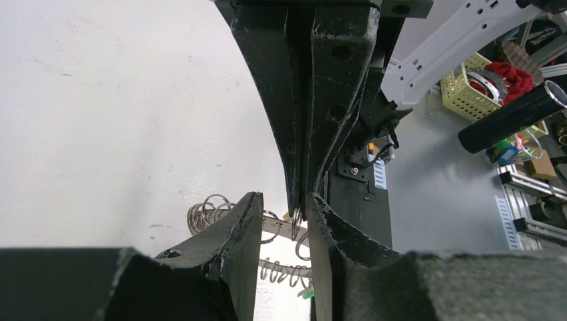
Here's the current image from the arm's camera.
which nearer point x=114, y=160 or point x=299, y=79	point x=299, y=79
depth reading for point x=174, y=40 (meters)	0.53
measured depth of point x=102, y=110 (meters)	0.42
